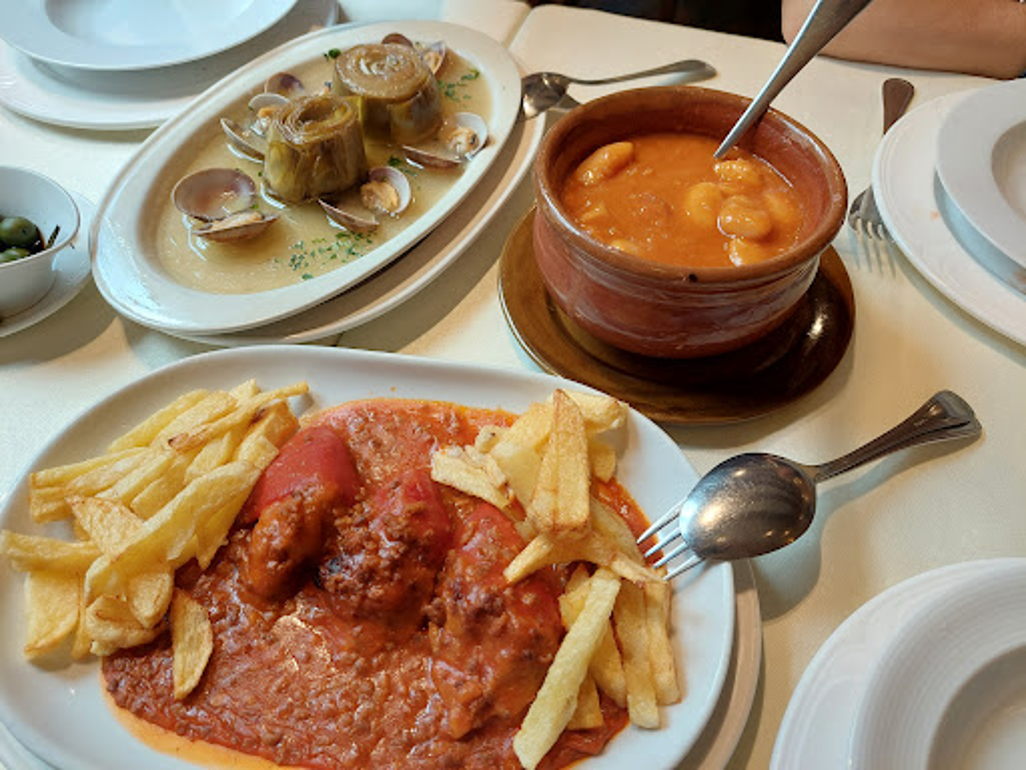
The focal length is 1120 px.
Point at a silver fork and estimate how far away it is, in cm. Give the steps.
Location: (866, 197)
Edge pixels: (862, 231), (900, 79)
Size in pixels = sqrt((900 - 862)^2 + (231 - 79)^2) = 157 px
Real size ≈ 9.3 cm
Depth = focal length * real size / size in pixels = 1120 * 9.3 / 157 = 66.3 cm
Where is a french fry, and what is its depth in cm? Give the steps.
Location: (171, 528)
Edge pixels: (87, 594), (251, 466)
Size in pixels = sqrt((251 - 87)^2 + (594 - 466)^2) = 208 px
Real size ≈ 9.1 cm
Depth = focal length * real size / size in pixels = 1120 * 9.1 / 208 = 49.0 cm
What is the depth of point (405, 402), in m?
0.562
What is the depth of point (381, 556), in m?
0.478
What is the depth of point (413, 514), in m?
0.489
